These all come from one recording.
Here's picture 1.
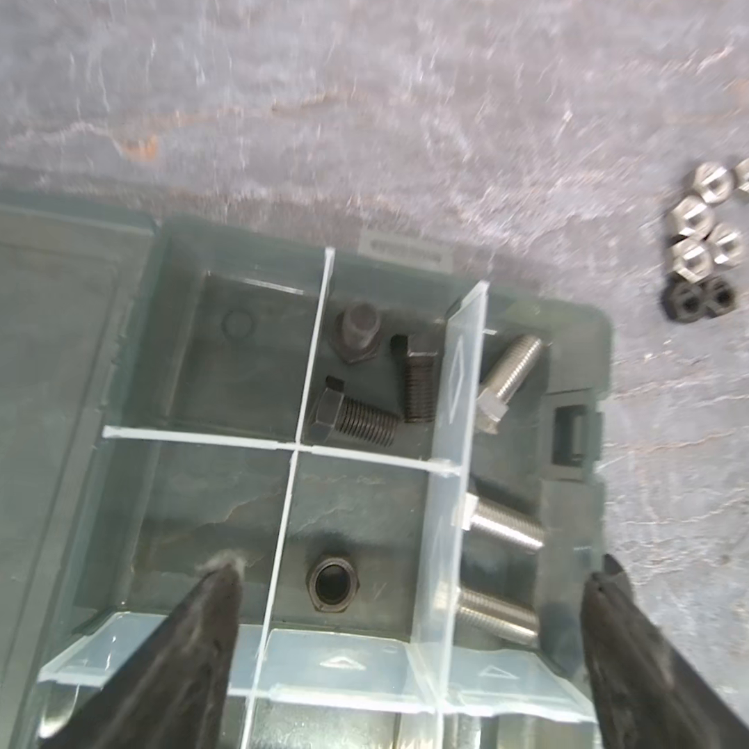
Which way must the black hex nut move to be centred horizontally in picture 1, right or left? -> Left.
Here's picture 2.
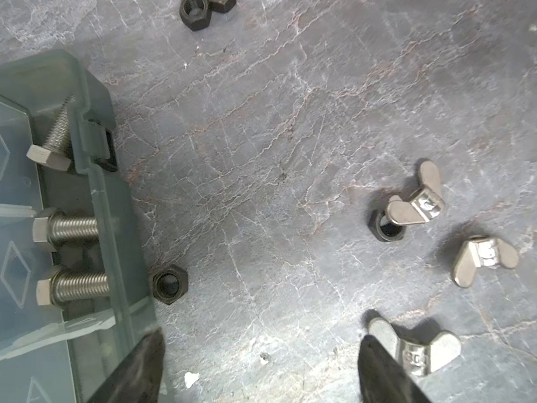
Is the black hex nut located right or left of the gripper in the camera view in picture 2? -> Left.
